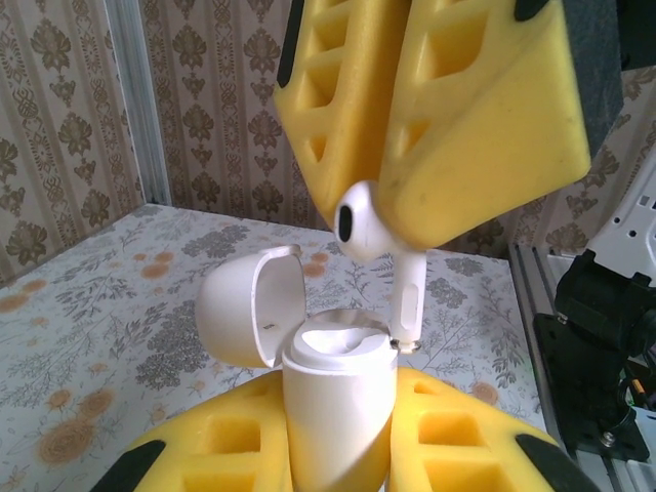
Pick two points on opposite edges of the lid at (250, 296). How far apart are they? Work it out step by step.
Real span: about 2.3 cm
Edges: (250, 255), (250, 366)
Apparent span = 366 - 255 = 111 px
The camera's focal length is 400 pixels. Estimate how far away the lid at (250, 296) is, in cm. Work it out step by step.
Distance from the camera = focal length * real span / apparent span = 400 * 2.3 / 111 = 8.3 cm
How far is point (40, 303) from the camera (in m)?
0.526
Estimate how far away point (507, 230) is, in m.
0.713
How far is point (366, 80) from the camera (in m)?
0.077
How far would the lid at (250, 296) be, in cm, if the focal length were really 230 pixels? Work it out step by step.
Distance from the camera = focal length * real span / apparent span = 230 * 2.3 / 111 = 4.8 cm
